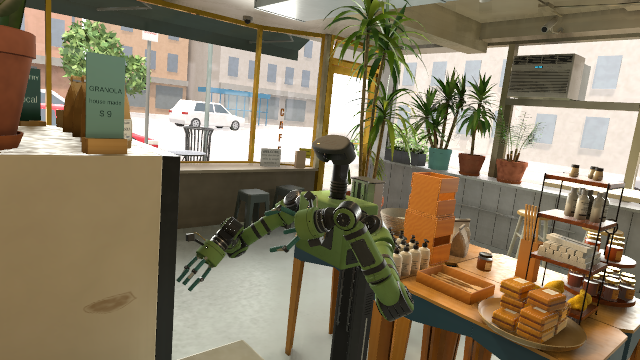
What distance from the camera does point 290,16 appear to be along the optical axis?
401.1 centimetres

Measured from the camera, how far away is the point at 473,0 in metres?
4.327

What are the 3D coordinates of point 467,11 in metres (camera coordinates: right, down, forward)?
(1.693, -1.934, 4.758)

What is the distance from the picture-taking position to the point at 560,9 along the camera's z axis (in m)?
4.340

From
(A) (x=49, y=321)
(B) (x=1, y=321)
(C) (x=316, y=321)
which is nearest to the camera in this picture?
(B) (x=1, y=321)

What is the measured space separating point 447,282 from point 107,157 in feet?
4.824

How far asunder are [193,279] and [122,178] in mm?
2558

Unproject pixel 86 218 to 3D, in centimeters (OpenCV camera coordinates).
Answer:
(-58.7, 9.7, 104.3)

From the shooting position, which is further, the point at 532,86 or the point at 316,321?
the point at 532,86

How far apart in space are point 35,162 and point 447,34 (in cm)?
470.1

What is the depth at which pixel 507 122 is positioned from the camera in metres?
5.192

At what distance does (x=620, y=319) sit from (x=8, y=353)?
6.876ft

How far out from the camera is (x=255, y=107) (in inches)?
220.58

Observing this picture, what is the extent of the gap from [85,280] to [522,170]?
4806mm

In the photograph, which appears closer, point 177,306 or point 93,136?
point 93,136

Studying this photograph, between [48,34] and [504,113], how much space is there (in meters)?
5.121

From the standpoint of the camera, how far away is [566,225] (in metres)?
4.354

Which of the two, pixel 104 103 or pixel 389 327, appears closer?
pixel 104 103

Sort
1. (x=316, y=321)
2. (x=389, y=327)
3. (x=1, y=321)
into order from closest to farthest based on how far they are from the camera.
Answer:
(x=1, y=321), (x=389, y=327), (x=316, y=321)

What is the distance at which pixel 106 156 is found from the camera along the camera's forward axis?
3.434 ft

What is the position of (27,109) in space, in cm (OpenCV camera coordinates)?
(-112.7, -27.2, 159.7)

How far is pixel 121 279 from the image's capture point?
1.127 meters

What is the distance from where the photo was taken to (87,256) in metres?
1.061
